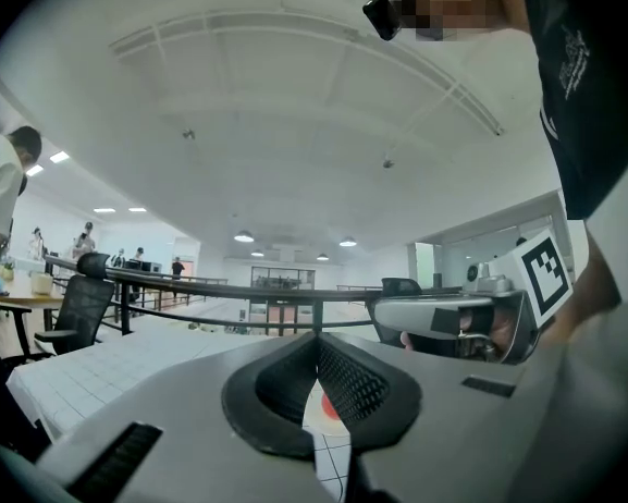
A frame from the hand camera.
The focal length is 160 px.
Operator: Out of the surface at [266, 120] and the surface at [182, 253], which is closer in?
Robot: The surface at [266, 120]
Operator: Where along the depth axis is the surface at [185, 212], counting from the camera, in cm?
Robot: 331 cm
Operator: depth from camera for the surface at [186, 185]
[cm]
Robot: 301 cm
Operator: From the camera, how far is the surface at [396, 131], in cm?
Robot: 226 cm
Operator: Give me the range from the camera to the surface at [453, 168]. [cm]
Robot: 265 cm
